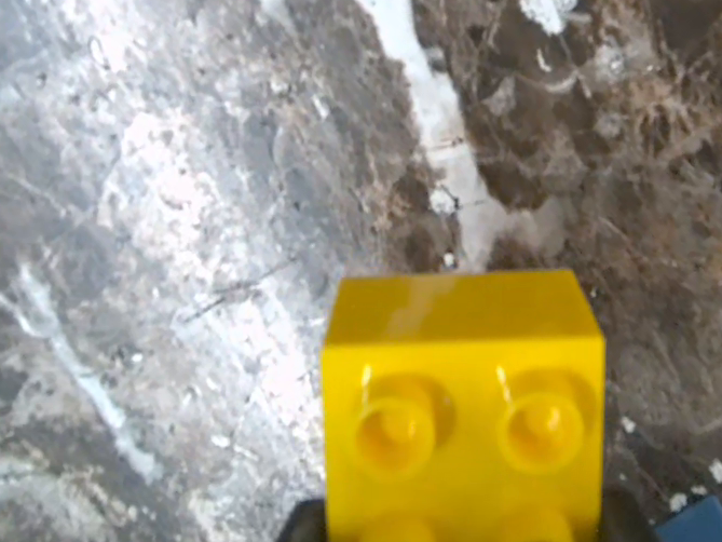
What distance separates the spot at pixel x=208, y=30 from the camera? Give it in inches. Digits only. 5.0
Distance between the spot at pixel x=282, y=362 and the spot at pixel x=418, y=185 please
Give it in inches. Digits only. 1.7
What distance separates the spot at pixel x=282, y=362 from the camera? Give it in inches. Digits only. 5.9
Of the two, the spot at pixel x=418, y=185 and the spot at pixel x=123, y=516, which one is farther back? spot at pixel x=123, y=516
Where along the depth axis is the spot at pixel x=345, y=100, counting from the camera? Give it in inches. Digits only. 5.1
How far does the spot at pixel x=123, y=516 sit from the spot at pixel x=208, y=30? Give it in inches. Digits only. 3.7
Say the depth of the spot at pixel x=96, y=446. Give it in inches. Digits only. 6.3
